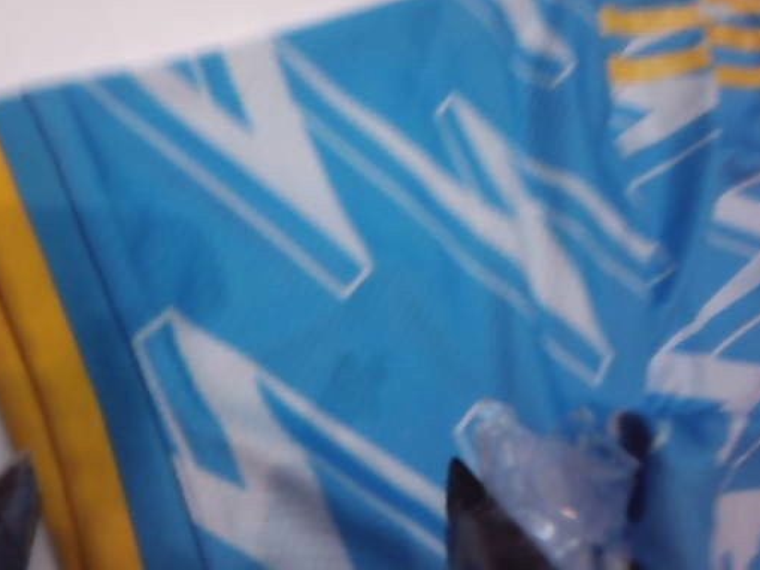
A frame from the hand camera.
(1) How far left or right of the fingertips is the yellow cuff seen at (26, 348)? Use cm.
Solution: left by 4.8 centimetres
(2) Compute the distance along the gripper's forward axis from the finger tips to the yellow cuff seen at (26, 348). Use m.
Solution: 0.044 metres
